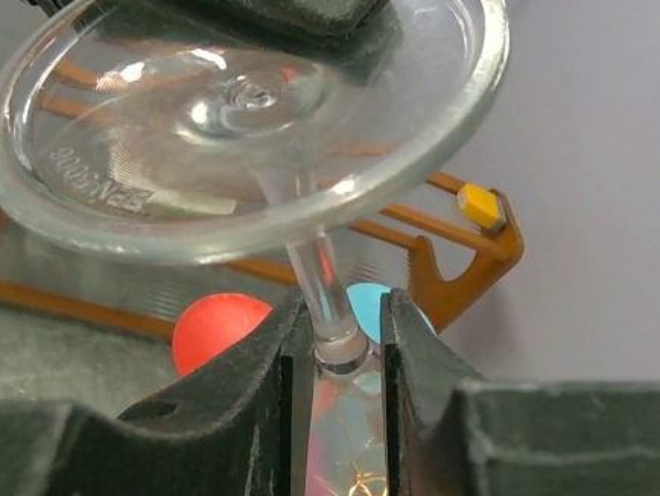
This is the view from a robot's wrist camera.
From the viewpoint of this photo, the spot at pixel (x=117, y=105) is 8.8 cm away.
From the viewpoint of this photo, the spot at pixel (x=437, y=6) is 8.4 cm away.
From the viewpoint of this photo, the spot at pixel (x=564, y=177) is 71.8 cm away.
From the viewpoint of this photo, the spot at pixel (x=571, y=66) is 72.0 cm away.
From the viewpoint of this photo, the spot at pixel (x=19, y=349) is 61.5 cm away.
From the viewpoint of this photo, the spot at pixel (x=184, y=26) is 9.5 cm away.
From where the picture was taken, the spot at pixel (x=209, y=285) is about 78.7 cm away.
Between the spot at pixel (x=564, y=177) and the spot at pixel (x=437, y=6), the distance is 69.4 cm.
